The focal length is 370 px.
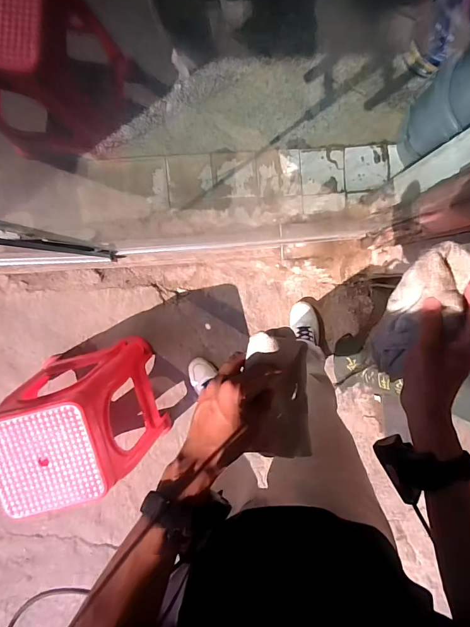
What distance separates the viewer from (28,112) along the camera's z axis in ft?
3.668

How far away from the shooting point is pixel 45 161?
119.1cm

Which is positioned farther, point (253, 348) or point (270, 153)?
point (270, 153)

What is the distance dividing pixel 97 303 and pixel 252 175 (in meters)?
0.671

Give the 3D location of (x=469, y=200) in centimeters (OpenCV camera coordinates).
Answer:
(40.6, -19.6, 61.5)

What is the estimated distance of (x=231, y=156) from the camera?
1219 mm

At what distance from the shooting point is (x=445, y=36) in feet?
3.253

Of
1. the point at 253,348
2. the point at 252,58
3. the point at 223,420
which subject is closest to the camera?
the point at 223,420

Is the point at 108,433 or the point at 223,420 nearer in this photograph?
the point at 223,420

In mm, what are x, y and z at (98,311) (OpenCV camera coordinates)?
(-460, -7, 1274)

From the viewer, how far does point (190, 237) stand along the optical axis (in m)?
1.245

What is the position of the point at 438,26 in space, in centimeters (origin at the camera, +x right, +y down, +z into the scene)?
(57.0, -80.0, 99.5)

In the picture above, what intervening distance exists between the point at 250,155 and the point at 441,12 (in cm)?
63.8

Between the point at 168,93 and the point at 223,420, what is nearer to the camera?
the point at 223,420

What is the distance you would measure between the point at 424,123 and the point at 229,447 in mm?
1078

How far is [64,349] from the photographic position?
127.5cm

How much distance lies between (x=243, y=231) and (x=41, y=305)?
27.97 inches

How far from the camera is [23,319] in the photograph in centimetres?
125.4

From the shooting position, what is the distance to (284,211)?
1.229 metres

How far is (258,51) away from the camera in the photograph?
46.00 inches

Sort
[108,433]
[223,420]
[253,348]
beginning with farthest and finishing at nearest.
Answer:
[108,433] → [253,348] → [223,420]

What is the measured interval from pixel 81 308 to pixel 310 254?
0.789 m

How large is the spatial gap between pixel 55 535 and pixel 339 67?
1.925m
